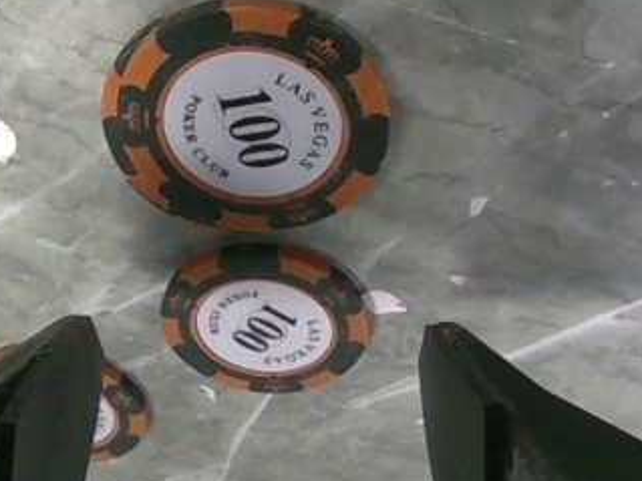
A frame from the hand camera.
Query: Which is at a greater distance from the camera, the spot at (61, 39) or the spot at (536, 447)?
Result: the spot at (61, 39)
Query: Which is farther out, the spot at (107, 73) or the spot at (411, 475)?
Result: the spot at (411, 475)
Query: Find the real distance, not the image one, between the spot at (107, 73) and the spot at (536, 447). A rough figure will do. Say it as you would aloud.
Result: eight centimetres
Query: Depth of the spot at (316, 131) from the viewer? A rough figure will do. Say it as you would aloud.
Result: thirteen centimetres
